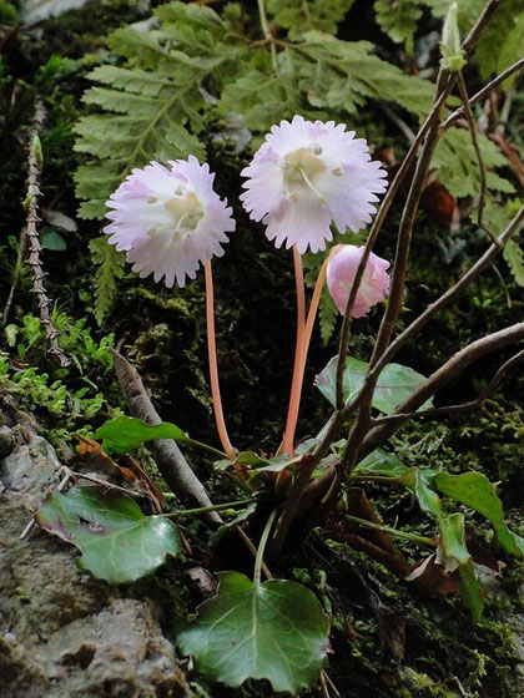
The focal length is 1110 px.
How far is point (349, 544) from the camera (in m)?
0.25
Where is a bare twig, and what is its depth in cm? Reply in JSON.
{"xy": [397, 278], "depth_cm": 21.2}
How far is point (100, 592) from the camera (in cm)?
21.5
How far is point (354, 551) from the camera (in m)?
0.26
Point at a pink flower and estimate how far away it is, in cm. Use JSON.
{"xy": [311, 183], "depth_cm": 23.2}
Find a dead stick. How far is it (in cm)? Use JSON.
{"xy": [33, 236], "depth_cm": 28.5}
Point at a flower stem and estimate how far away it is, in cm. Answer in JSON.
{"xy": [297, 358], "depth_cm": 24.8}
